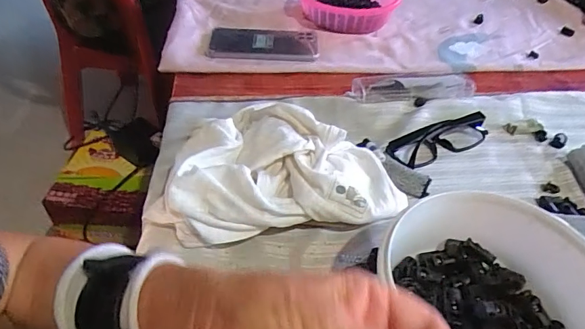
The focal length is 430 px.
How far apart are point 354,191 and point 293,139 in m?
0.076

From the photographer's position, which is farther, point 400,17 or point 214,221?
point 400,17

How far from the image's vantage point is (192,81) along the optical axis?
0.630m

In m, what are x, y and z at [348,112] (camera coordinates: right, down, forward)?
(0.070, -0.066, 0.539)

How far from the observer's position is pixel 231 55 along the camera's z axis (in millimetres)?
669

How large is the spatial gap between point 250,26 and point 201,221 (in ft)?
1.671

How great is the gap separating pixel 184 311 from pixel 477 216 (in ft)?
0.826

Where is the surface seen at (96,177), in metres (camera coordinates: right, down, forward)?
(-0.383, 0.024, 0.834)

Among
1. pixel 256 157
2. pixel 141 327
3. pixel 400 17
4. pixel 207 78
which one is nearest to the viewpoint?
pixel 141 327

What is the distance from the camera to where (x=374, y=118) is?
526mm

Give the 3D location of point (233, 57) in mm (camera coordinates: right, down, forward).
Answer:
(-92, -168, 671)

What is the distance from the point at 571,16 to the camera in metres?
0.824

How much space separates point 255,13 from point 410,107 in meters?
0.376

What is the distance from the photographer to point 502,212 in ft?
1.143

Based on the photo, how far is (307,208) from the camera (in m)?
0.375

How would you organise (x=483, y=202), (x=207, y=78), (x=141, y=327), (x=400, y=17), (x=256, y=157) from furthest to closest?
(x=400, y=17), (x=207, y=78), (x=256, y=157), (x=483, y=202), (x=141, y=327)

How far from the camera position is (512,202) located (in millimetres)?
339

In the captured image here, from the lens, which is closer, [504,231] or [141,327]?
[141,327]

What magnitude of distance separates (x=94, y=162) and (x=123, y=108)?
220 millimetres

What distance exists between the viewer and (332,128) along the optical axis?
1.393 feet

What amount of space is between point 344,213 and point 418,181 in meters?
0.106

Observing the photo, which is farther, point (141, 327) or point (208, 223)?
point (208, 223)

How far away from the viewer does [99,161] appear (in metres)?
0.843
